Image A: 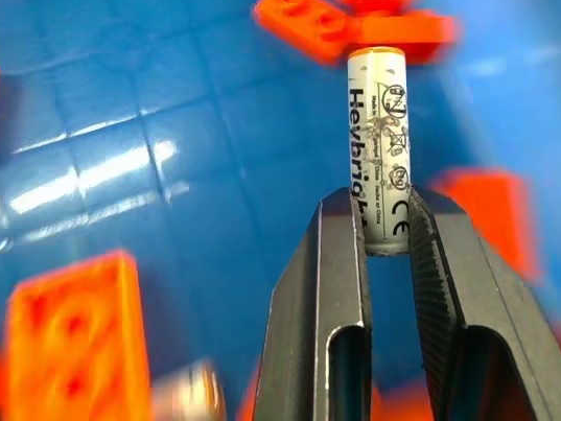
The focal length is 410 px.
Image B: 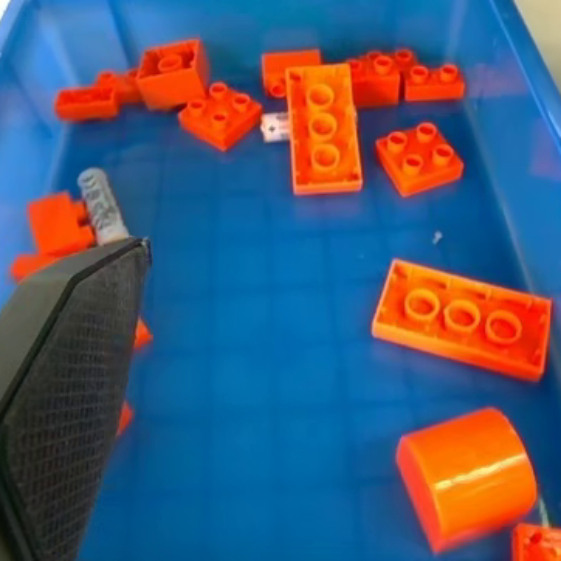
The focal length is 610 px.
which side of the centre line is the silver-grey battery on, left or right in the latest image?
Left.

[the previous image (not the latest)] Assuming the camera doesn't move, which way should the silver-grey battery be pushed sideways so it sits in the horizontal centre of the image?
Left.

